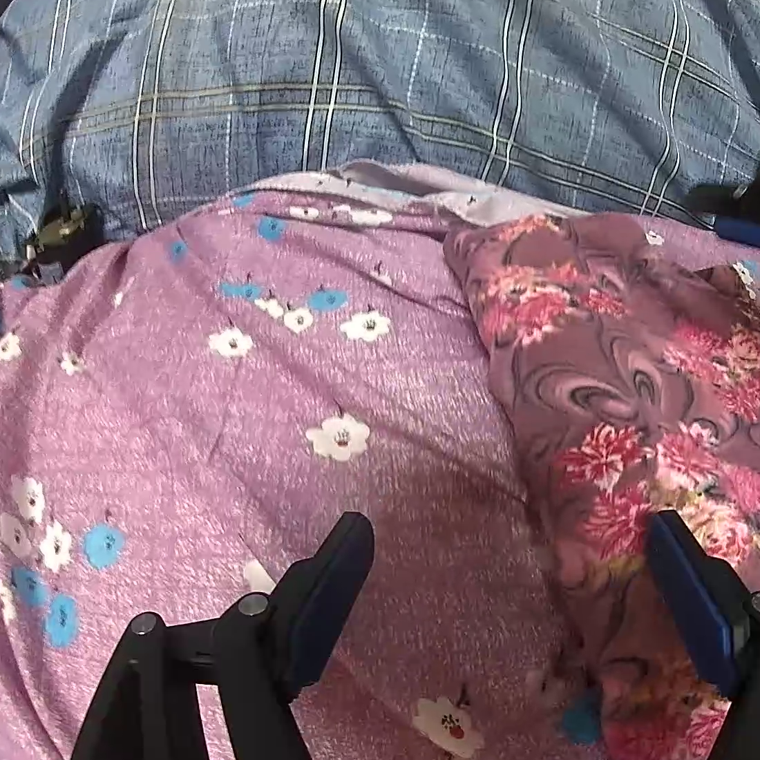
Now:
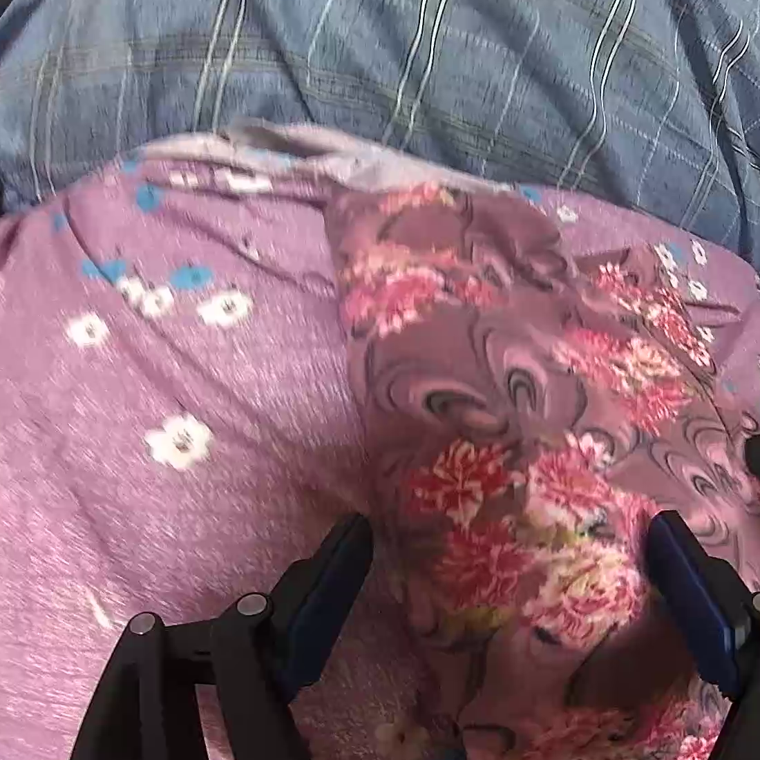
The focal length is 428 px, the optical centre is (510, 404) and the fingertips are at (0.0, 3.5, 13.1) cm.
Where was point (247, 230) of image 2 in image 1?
[378, 258]
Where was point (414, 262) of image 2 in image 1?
[541, 281]
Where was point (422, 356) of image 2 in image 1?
[561, 360]
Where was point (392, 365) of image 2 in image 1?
[537, 368]
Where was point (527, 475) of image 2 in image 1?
[655, 450]
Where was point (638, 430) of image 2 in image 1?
[738, 417]
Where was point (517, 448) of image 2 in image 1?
[646, 429]
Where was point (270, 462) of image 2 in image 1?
[427, 453]
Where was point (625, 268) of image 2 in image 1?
[711, 283]
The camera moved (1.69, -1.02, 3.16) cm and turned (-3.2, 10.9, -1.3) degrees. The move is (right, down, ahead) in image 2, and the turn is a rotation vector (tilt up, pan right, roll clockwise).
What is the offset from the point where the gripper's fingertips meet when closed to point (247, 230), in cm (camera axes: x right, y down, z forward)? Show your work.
Same point in image 1: (378, 258)
Lens distortion: too large to triangulate
Depth by eye ≈ 17.4 cm
Right of the camera ≈ -13.4 cm
Down from the camera ≈ -8.9 cm
Offset = (right, down, depth) - fingertips = (-13.4, -8.9, 17.4) - (0.0, 3.5, 13.1) = (-13.4, -12.4, 4.3) cm
If I closed now, would that point be between the fingertips? no
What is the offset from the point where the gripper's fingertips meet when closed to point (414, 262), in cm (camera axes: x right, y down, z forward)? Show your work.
Same point in image 1: (541, 281)
Lens distortion: too large to triangulate
Depth by eye ≈ 15.6 cm
Right of the camera ≈ -3.7 cm
Down from the camera ≈ -5.5 cm
Offset = (right, down, depth) - fingertips = (-3.7, -5.5, 15.6) - (0.0, 3.5, 13.1) = (-3.7, -9.0, 2.5) cm
If I closed now, would that point be between the fingertips? no
